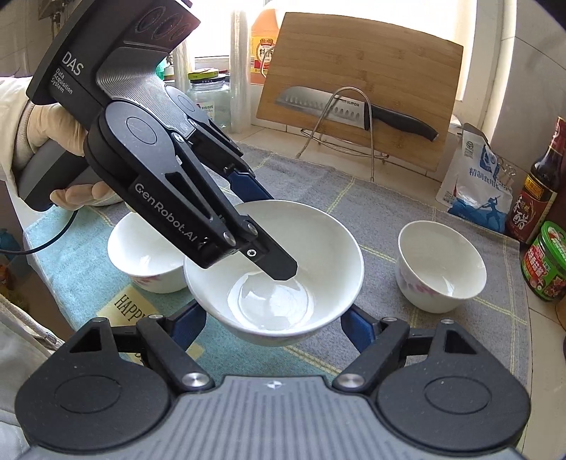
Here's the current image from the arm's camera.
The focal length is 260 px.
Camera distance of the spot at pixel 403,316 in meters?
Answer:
0.239 meters
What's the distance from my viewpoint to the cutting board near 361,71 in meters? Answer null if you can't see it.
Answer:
0.372 meters
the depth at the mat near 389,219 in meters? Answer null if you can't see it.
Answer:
0.350 meters
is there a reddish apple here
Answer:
no
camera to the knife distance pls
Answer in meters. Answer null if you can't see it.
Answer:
0.394 meters
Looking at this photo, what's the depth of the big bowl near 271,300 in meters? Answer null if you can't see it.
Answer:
0.160 meters
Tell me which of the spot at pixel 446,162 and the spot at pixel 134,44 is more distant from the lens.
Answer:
the spot at pixel 446,162
